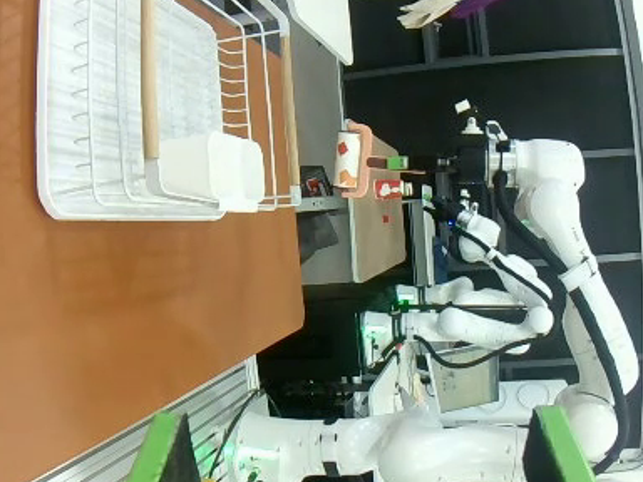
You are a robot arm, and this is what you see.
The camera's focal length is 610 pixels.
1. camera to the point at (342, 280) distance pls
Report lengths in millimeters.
around 2378 mm
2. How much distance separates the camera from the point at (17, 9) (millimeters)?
around 513 mm
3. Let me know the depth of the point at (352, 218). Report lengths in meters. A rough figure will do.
around 2.12 m
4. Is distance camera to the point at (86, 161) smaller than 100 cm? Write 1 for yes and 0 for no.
1
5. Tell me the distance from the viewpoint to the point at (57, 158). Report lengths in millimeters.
around 575 mm
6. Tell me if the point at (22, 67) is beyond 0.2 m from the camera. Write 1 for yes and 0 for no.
1
